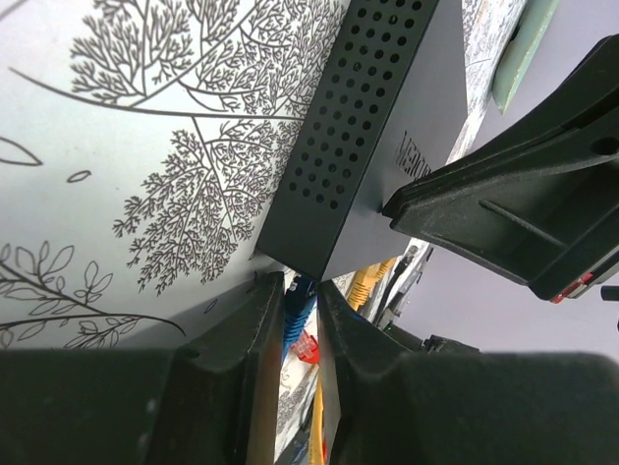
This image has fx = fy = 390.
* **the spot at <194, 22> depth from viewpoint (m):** 0.070
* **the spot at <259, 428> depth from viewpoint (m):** 0.067
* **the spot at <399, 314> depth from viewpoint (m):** 0.626
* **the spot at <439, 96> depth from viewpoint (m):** 0.154
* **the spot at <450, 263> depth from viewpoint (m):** 0.778
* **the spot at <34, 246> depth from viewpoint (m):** 0.061
